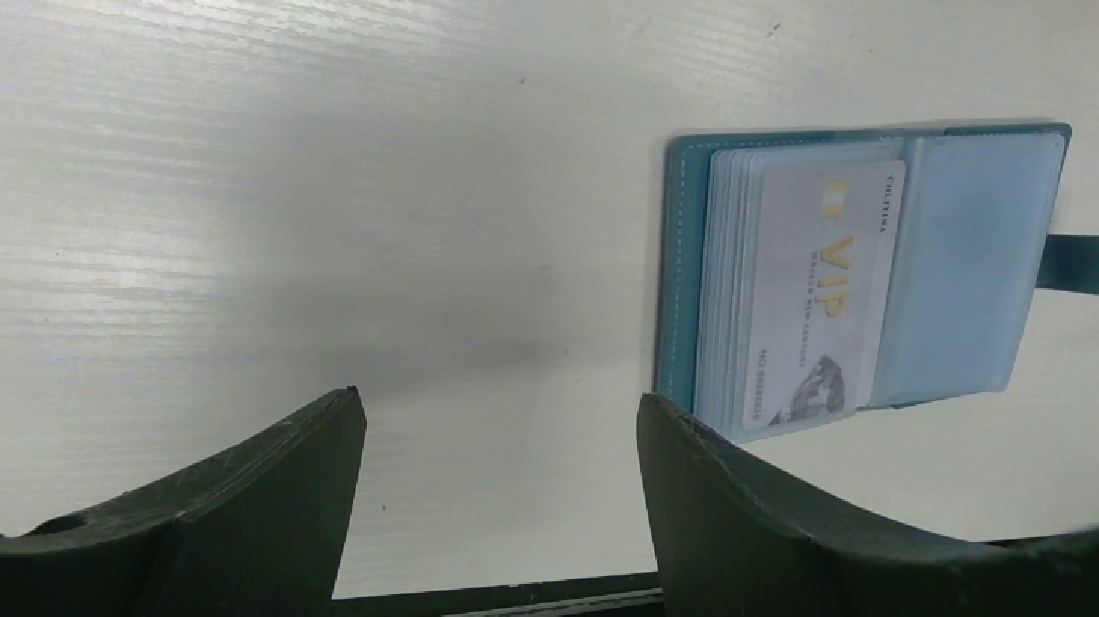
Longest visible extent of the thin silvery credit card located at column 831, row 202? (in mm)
88 millimeters.
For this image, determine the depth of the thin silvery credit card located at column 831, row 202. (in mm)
201 millimeters.
